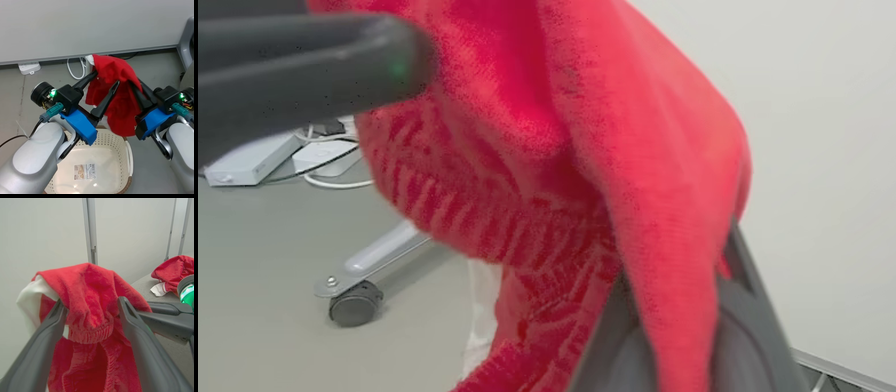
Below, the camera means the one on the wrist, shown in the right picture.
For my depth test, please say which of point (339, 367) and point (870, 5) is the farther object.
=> point (339, 367)
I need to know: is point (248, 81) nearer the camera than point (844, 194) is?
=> yes
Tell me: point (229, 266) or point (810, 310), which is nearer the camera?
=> point (810, 310)
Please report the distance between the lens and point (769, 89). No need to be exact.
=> 514 mm
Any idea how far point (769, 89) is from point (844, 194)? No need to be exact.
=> 132 mm
